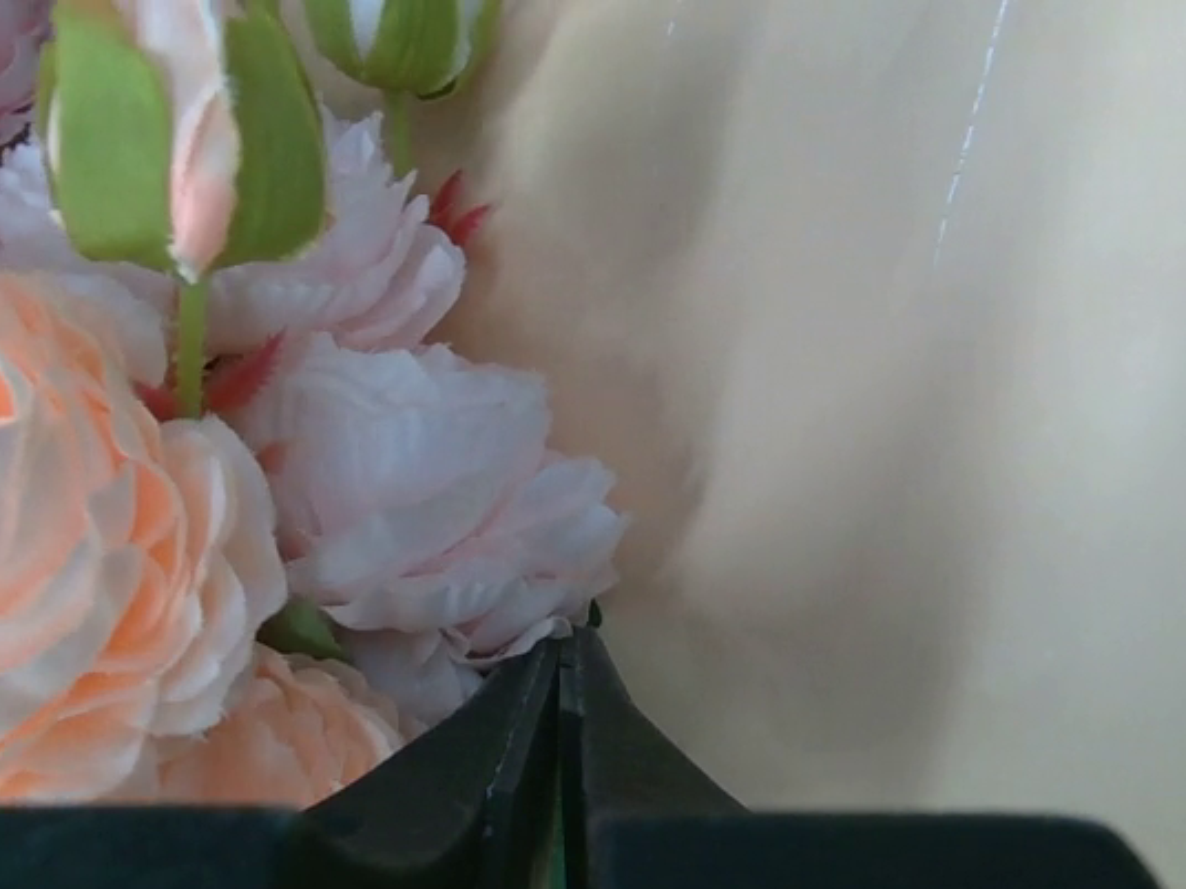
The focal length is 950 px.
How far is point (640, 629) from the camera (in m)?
0.155
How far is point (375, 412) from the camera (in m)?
0.125
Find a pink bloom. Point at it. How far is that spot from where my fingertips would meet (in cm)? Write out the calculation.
Where the fingertips would meet: pixel (559, 650), depth ≈ 14.9 cm
Pink bloom: pixel (452, 529), depth ≈ 13.1 cm
Ahead = object depth - fingertip depth = 13.1 - 14.9 = -1.8 cm
Right of the fingertips ≈ -1.4 cm
Down from the fingertips ≈ -1.9 cm
Total distance = sqrt(ahead^2 + right^2 + down^2) = sqrt((-1.8)^2 + (-1.4)^2 + (-1.9)^2) = 3.0 cm
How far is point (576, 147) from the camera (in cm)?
15.6
